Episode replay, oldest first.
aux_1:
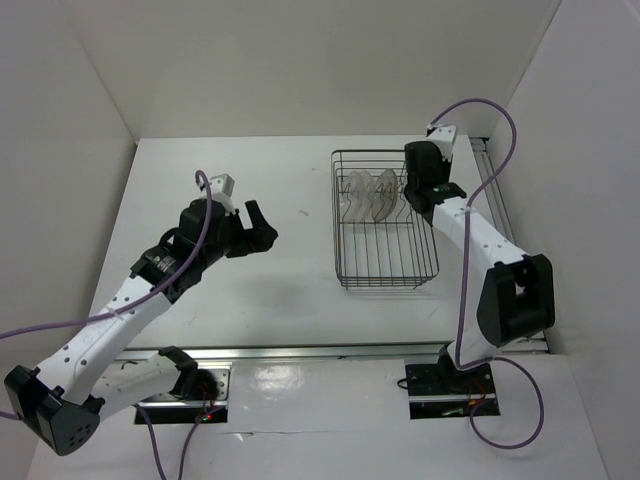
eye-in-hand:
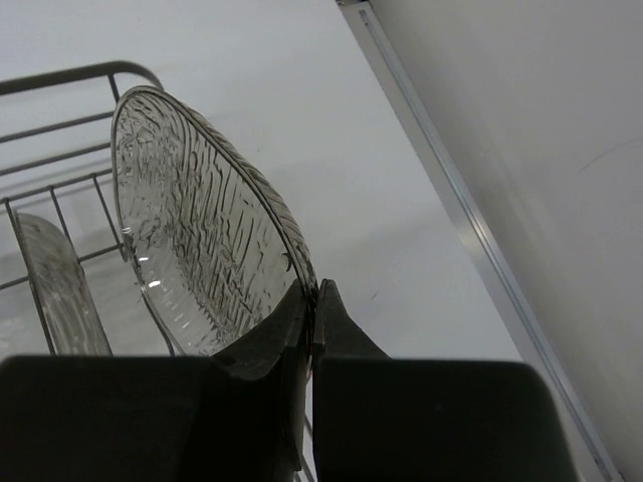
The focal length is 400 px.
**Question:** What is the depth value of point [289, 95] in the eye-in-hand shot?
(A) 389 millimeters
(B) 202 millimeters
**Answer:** (A)

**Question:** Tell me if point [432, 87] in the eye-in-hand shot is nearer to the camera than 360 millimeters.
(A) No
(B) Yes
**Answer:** (A)

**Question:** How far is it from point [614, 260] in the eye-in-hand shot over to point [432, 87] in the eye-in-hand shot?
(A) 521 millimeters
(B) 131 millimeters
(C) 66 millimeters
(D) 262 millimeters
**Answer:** (D)

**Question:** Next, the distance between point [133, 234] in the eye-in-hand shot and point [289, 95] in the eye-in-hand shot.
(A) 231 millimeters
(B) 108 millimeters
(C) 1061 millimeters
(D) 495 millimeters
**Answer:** (A)

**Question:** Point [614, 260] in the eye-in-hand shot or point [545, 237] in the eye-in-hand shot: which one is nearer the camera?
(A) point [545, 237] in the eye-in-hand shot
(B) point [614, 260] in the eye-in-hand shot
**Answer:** (B)

